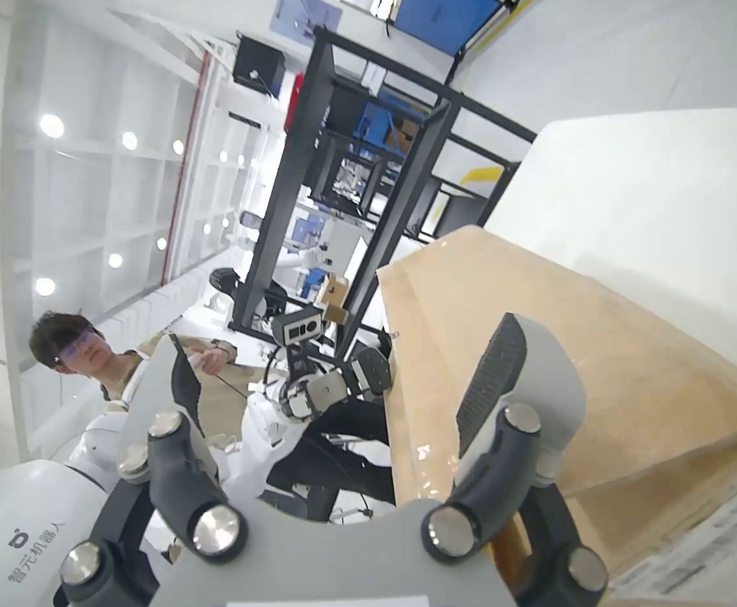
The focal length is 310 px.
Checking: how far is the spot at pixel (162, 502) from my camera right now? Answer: It's roughly 6.5 centimeters from the lens.
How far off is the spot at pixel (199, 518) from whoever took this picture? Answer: Somewhere near 6.4 centimeters.
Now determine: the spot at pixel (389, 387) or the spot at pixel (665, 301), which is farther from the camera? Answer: The spot at pixel (389, 387) is the more distant one.
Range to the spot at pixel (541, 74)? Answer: About 169.2 centimeters from the camera.
